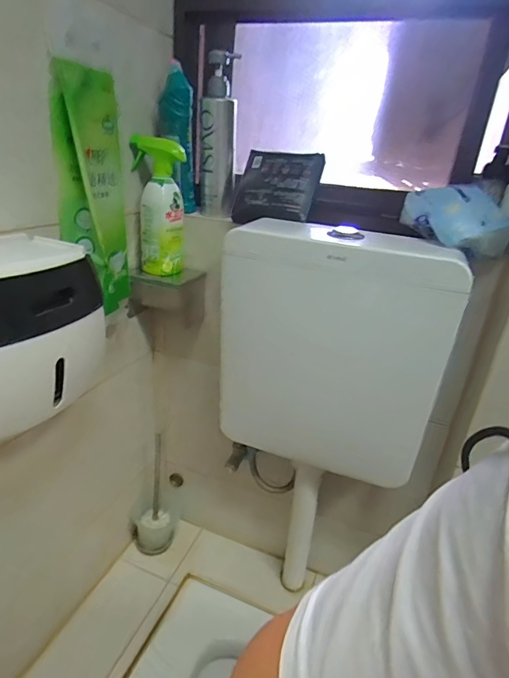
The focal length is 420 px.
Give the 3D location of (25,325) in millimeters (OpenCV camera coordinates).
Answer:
(-240, -15, 443)

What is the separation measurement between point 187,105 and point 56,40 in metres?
0.219

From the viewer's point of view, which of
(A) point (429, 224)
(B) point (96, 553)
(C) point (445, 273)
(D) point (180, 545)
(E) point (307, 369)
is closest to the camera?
(C) point (445, 273)

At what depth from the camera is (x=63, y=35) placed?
1.800 ft

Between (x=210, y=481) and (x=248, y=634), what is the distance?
0.320 meters

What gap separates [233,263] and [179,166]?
218 mm

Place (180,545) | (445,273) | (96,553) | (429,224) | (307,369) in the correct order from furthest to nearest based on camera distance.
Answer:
(180,545) > (96,553) > (307,369) > (429,224) > (445,273)

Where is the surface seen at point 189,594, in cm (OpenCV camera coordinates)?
(-14.2, 55.6, 92.0)

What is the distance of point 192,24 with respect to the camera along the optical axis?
0.791 metres

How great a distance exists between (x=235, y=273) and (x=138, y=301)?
258mm

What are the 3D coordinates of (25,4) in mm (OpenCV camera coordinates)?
(-268, -391, 494)

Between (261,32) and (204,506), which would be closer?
(261,32)

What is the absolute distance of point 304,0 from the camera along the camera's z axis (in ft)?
2.156

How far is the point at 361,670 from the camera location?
212mm

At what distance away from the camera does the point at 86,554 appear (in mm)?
885

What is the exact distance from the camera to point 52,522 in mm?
797

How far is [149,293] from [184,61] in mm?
442

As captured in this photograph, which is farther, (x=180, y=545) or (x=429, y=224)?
(x=180, y=545)

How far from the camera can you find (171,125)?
72.4 cm

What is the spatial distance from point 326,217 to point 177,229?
0.901 ft

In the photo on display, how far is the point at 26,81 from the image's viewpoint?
0.527 meters

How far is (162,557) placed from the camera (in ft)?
3.304

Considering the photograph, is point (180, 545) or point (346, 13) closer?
point (346, 13)
